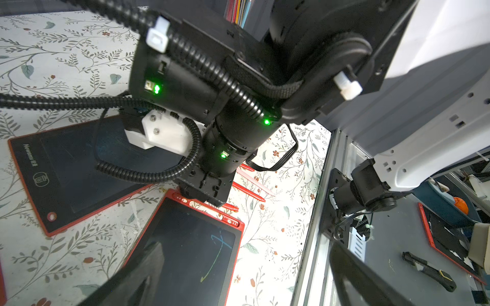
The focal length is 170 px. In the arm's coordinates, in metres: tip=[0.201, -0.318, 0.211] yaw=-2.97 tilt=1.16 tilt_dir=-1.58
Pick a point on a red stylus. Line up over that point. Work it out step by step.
Red stylus: pixel (254, 195)
Going straight down, the gripper lands at: (191, 276)
Error right in the picture ≈ 0.099 m
Error up in the picture ≈ 0.129 m
Picture right, in the arm's axes = (cos(yaw), sin(yaw)) = (cos(-2.97), sin(-2.97)) = (-0.985, -0.171)
Picture up, in the arm's axes = (-sin(yaw), cos(yaw)) = (0.171, -0.985)
Move = error right × picture right + error up × picture up = 0.099 × (-0.985, -0.171) + 0.129 × (0.171, -0.985) = (-0.075, -0.144) m
Goal = tip + move = (0.201, -0.318) + (-0.075, -0.144) = (0.126, -0.462) m
Distance to move = √((-0.075)² + (-0.144)²) = 0.162 m
Lined up before the move (within 0.02 m)? 0.162 ≥ 0.02, so no
